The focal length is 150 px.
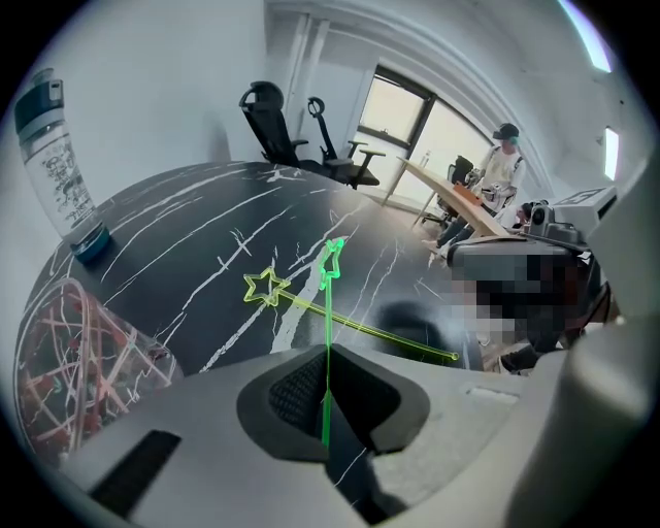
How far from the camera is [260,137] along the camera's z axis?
83.9cm

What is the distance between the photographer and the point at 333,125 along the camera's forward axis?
4.692 ft

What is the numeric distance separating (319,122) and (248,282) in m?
1.56

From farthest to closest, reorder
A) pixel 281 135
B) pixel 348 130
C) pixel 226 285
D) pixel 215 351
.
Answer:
pixel 348 130, pixel 281 135, pixel 226 285, pixel 215 351

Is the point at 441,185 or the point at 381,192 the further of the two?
the point at 381,192

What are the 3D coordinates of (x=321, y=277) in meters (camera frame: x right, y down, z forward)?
(-0.007, 0.012, 0.169)

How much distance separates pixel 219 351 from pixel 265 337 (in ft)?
0.13

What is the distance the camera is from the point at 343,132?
4.938ft

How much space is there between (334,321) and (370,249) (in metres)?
0.13

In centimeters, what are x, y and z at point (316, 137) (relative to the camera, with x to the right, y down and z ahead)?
(-13.0, -142.2, 142.2)

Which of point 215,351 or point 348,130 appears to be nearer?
point 215,351

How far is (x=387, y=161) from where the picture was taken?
1.99 metres

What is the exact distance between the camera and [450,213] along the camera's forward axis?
75.73 inches

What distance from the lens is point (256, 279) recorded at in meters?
0.15

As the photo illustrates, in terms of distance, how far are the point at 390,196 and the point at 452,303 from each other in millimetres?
2570

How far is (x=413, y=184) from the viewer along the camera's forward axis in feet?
7.45

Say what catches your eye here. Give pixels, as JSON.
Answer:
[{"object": "seated person", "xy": [499, 169]}, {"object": "green star stick", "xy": [330, 309]}, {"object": "cup", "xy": [83, 361]}]

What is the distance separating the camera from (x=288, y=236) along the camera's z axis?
0.20 metres
